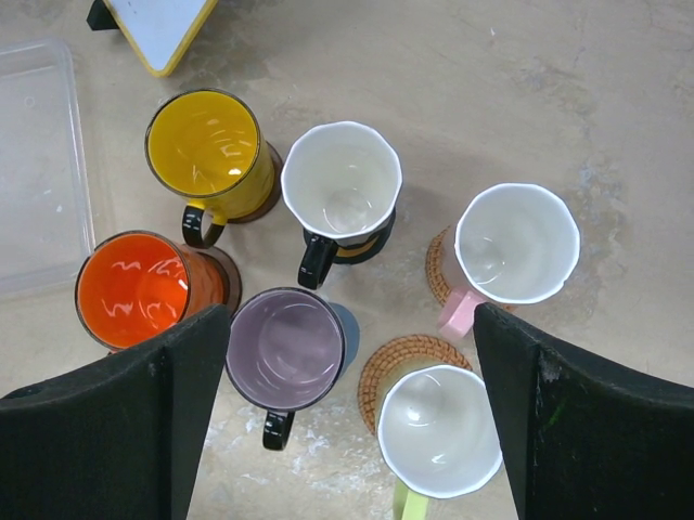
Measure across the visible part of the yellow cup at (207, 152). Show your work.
Real size ≈ 11.2 cm
Opposite edges: (180, 95), (239, 219)
Size in pixels = √((239 - 180)² + (219 - 95)²) = 137 px
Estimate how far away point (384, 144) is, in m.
0.298
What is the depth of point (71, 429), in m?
0.067
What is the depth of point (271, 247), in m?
0.407
